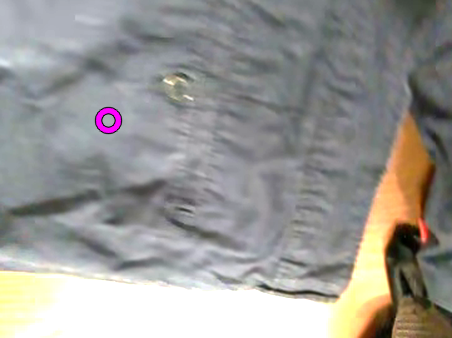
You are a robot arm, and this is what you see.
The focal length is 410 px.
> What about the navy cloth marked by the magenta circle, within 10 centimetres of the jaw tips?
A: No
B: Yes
A: No
